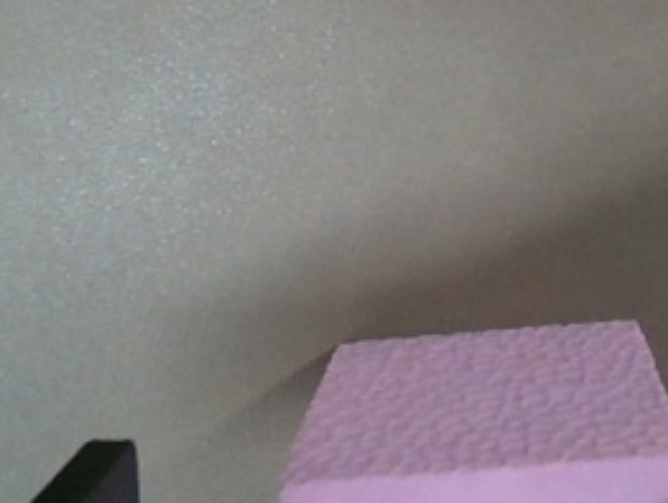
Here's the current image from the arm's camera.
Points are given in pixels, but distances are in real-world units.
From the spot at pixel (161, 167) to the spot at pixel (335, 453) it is 0.07 m.
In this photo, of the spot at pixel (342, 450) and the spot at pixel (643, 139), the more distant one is the spot at pixel (643, 139).
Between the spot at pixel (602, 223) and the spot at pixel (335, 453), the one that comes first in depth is the spot at pixel (335, 453).
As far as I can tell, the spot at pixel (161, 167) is 0.20 m from the camera.
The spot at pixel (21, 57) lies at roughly 0.20 m from the camera.
